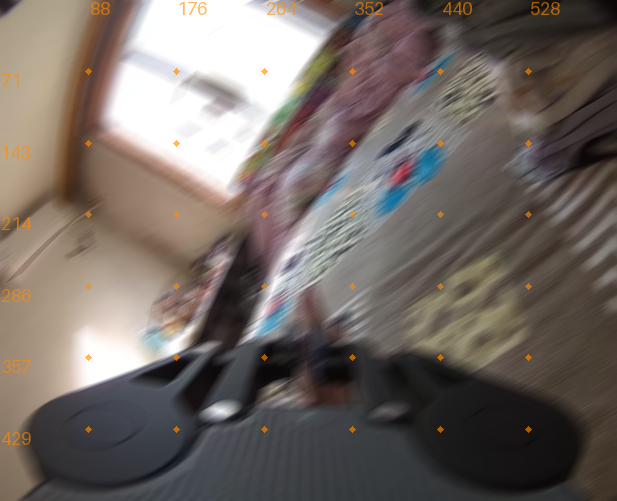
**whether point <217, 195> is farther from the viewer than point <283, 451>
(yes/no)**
Yes

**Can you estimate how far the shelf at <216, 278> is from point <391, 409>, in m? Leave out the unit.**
1.9

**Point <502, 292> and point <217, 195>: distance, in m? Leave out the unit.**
1.9

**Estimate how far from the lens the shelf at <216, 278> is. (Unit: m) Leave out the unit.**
1.9

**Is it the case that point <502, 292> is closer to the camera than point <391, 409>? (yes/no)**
No

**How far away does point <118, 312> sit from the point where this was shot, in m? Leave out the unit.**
1.8

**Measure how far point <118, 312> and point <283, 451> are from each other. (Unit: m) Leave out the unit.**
2.2

